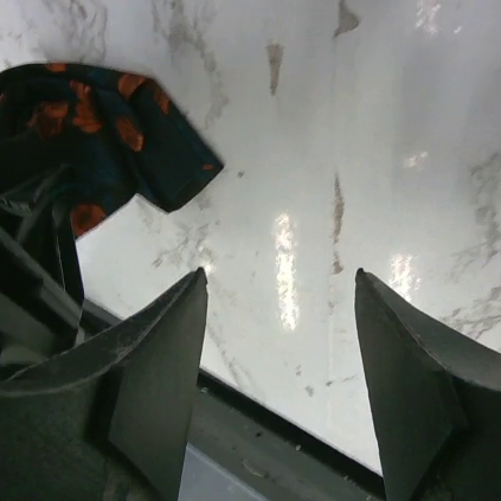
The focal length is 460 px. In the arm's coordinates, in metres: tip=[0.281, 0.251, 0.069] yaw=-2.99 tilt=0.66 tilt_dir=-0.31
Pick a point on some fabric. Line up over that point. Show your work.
Fabric: pixel (107, 124)
Going straight down, the gripper lands at: (362, 202)
Error right in the picture ≈ -0.142 m
Error up in the picture ≈ 0.006 m
Picture right, in the arm's axes = (cos(yaw), sin(yaw)) = (cos(-2.99), sin(-2.99)) = (-0.989, -0.151)
Picture up, in the arm's axes = (-sin(yaw), cos(yaw)) = (0.151, -0.989)
Move = error right × picture right + error up × picture up = -0.142 × (-0.989, -0.151) + 0.006 × (0.151, -0.989) = (0.141, 0.016) m
New position = tip + move = (0.281, 0.251) + (0.141, 0.016) = (0.422, 0.267) m
Length of the move = √(0.141² + 0.016²) = 0.142 m
Lined up before moving (within 0.02 m)? 0.142 ≥ 0.02, so no
